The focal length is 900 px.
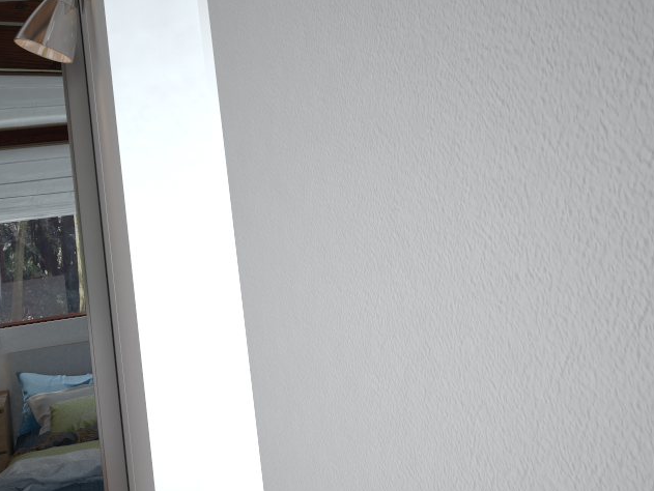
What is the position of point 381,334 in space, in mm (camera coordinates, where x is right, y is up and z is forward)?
(21, -33, 347)

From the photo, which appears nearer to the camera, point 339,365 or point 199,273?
point 339,365

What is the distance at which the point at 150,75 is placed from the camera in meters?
1.48

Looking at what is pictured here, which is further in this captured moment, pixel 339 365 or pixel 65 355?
pixel 65 355

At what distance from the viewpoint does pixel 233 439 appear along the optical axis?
1529mm

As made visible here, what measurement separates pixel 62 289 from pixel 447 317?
20.3 ft

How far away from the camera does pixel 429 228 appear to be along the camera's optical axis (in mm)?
290

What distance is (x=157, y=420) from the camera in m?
1.49

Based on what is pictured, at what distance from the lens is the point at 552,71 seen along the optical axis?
0.21m

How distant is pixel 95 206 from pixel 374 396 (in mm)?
1942

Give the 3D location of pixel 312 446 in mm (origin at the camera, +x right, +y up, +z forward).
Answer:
(-7, -101, 472)

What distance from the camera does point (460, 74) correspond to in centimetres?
25

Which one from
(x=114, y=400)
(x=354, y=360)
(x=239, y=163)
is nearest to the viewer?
(x=354, y=360)

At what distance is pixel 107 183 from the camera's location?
1.88 m

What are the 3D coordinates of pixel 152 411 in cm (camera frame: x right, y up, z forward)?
(-28, -26, 149)

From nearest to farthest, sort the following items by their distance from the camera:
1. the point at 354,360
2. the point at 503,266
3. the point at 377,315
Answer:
the point at 503,266, the point at 377,315, the point at 354,360

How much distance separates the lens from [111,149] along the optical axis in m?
1.65

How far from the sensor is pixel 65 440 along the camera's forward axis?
16.3 feet

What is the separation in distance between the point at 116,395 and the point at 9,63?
4515 mm

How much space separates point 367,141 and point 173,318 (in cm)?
121

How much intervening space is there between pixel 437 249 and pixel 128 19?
1298 mm

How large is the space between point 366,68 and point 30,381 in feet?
19.2
